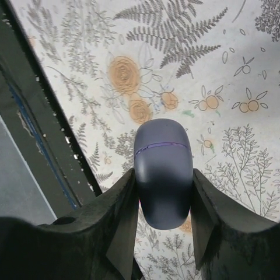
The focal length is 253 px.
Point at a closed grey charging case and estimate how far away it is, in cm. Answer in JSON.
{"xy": [163, 154], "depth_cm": 10.7}
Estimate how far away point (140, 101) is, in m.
0.270
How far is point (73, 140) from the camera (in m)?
0.347
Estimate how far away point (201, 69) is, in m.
0.227
